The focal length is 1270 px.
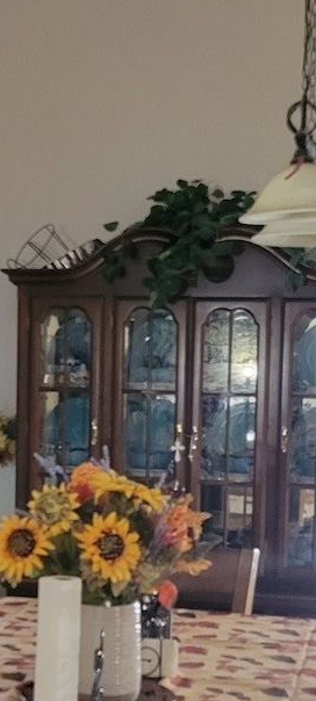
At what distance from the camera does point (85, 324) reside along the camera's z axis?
4244 mm

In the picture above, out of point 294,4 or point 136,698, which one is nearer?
point 136,698

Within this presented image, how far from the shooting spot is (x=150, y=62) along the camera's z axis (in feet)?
15.2

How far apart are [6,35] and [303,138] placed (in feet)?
7.43

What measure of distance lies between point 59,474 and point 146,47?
280 cm

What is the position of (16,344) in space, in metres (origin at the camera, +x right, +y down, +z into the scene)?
(-0.50, -0.02, 4.52)

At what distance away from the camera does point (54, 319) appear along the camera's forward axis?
4.27 m

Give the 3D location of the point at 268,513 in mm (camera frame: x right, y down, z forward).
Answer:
(358, 527, 4081)

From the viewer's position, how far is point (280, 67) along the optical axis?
4540 mm

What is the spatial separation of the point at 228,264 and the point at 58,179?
901 millimetres

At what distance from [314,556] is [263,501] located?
9.4 inches

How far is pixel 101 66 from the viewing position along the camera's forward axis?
4.68 meters

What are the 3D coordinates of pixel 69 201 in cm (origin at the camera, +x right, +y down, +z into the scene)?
(-33, -54, 468)

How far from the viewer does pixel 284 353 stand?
4086mm

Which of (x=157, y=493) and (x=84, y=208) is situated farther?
(x=84, y=208)

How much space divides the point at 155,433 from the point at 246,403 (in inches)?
12.6

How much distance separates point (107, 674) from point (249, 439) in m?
2.09

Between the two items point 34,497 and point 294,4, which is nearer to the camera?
point 34,497

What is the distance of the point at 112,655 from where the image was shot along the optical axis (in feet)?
6.85

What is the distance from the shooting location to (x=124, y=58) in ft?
15.3

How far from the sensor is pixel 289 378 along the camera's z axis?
4.09 m
